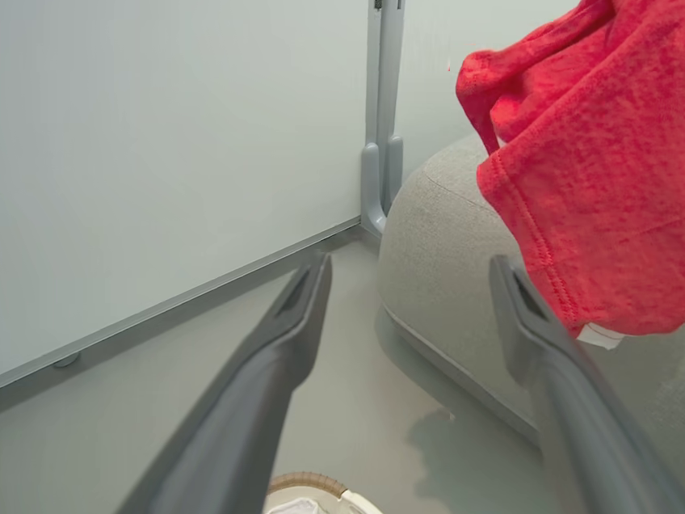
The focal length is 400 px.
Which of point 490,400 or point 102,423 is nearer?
point 490,400

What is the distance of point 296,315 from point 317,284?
0.039 feet

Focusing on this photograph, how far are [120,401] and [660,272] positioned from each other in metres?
0.674

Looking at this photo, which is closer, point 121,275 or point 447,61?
point 121,275

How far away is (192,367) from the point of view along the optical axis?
0.653m

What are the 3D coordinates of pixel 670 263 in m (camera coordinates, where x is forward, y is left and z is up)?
(0.172, -0.162, -0.003)

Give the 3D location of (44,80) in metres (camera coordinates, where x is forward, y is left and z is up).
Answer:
(0.432, 0.308, 0.183)

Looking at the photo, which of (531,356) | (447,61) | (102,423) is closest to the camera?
(531,356)

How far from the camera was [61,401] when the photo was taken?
0.612 meters

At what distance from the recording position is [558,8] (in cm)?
91.5

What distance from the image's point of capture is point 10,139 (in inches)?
17.41

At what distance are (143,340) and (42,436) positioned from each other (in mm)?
179

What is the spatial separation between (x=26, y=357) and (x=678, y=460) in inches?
30.35

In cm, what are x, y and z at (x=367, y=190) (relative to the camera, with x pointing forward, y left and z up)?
(81.5, -5.6, 14.0)

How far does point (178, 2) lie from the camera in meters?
0.465

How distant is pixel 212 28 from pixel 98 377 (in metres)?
0.528

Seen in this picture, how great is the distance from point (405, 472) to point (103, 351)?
20.00 inches

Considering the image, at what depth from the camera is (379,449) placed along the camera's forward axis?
54.0 centimetres

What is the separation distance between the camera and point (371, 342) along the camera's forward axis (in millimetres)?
683

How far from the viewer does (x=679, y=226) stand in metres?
0.163

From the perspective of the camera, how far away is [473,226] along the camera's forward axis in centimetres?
42.2

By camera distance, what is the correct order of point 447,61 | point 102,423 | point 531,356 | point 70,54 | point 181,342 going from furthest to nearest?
point 447,61, point 181,342, point 102,423, point 70,54, point 531,356
